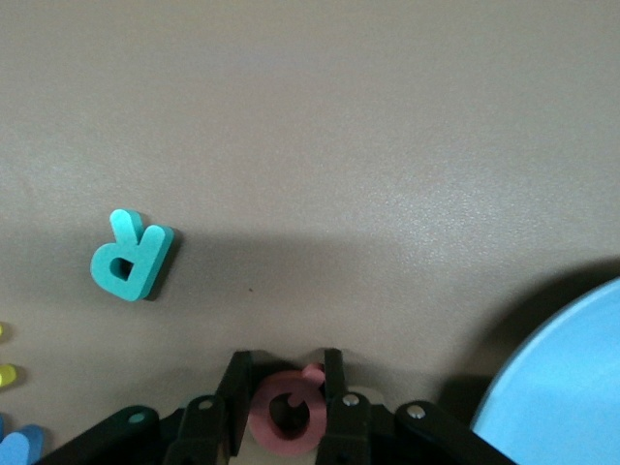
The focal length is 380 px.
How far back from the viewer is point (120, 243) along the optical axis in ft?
0.509

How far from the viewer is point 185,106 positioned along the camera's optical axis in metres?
0.162

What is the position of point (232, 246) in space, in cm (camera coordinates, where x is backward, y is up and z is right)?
(-16.0, -0.5, -3.4)

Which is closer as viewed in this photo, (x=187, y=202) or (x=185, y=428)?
(x=185, y=428)

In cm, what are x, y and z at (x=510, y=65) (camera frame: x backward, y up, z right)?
(-15.7, 7.1, 8.3)

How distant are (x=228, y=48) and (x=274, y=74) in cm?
2.3

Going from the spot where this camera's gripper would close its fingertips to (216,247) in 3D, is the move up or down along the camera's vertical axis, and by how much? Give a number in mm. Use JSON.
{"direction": "up", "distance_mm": 54}

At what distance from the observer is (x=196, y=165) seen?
162 mm

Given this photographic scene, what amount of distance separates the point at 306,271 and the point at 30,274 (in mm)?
122

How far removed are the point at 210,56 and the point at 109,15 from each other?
0.050 meters

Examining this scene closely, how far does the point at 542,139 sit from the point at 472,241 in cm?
5.2

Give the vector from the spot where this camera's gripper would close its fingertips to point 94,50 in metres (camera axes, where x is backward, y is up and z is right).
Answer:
(-0.001, 0.141, -0.086)

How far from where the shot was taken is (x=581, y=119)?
0.155 m

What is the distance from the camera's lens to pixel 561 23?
0.512 ft

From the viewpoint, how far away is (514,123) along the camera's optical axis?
0.156 meters

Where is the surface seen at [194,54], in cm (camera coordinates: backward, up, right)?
(-16.3, 7.8, -5.1)

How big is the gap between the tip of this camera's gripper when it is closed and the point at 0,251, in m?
0.137

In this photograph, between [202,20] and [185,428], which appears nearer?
[185,428]

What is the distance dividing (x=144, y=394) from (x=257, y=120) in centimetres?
12.7

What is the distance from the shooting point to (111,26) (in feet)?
0.540

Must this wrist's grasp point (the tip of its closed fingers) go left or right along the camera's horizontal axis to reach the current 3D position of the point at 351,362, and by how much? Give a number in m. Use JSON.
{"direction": "right", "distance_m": 0.027}

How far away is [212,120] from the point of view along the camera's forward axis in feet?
0.530

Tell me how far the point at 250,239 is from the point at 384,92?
0.277ft

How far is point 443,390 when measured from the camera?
15.4 cm
